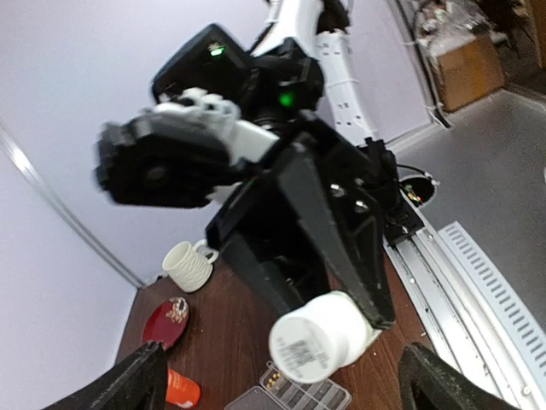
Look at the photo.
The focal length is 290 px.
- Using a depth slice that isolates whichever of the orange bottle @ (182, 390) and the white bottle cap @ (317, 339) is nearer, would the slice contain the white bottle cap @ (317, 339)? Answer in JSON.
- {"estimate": "yes"}
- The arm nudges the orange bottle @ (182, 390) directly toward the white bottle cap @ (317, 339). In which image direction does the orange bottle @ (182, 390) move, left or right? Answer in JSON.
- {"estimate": "right"}
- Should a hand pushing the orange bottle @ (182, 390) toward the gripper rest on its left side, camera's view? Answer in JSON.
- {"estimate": "yes"}
